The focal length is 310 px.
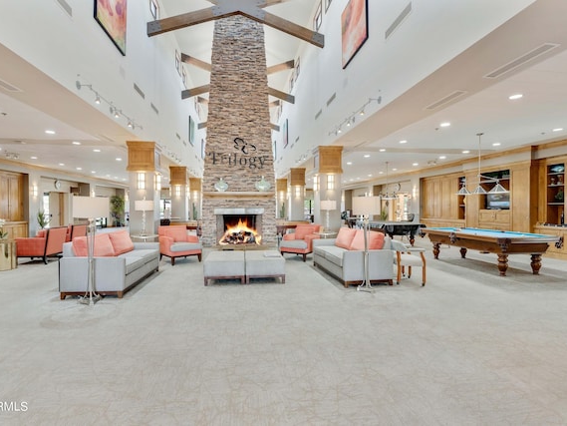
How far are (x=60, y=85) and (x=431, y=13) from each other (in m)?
5.34

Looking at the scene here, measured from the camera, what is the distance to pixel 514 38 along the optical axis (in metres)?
3.33

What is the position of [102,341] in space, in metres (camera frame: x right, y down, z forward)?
(-1.84, 1.30, 3.06)

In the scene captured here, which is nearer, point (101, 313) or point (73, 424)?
point (73, 424)

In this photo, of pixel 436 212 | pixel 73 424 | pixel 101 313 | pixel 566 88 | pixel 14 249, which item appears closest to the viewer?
pixel 73 424

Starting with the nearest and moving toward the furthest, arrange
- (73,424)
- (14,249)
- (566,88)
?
(73,424) → (566,88) → (14,249)

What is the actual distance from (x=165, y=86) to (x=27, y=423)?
10.2m

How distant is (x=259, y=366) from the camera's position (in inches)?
103

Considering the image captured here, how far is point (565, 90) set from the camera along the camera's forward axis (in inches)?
195

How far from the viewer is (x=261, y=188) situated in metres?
9.27

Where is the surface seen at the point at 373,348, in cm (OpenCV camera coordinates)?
(85, 130, 297)

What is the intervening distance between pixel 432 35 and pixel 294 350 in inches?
169

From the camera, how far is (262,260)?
18.0ft

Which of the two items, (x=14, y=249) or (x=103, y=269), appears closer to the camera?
(x=103, y=269)

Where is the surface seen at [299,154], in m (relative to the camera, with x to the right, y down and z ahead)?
(0.64, -2.40, 12.61)

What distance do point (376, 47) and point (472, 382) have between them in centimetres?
553

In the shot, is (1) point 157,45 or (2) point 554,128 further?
(1) point 157,45

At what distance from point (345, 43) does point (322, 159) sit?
300cm

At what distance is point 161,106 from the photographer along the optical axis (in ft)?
31.8

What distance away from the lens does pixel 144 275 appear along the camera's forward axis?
564 cm

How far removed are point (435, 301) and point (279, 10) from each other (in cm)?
1005

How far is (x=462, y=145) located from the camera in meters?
9.41

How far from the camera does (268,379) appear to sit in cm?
243
